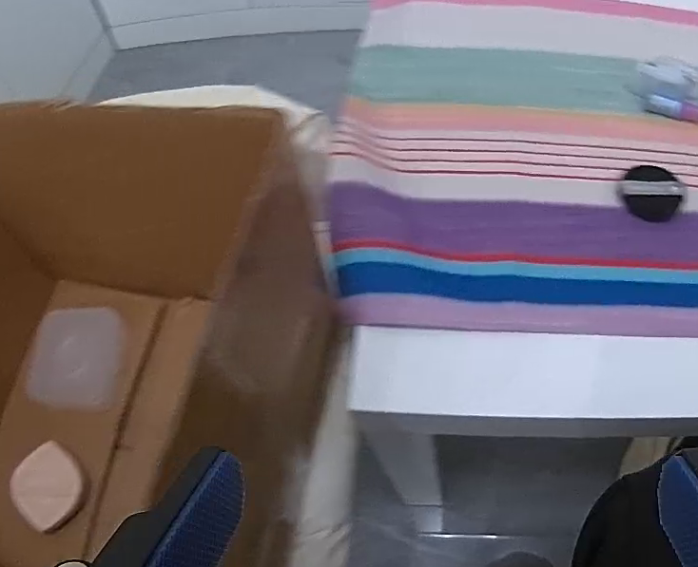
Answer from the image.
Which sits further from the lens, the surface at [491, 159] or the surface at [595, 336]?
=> The surface at [491, 159].
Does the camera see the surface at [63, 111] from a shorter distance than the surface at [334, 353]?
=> Yes.
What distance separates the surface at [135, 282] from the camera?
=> Approx. 18.3 inches.
